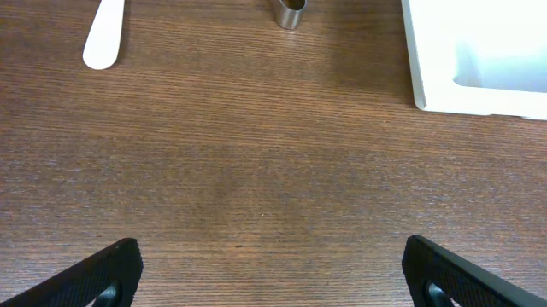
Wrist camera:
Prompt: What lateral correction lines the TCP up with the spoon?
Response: Left by 4.7 in.

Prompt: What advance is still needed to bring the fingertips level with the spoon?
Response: 5.3 in.

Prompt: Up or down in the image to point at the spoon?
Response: Up.

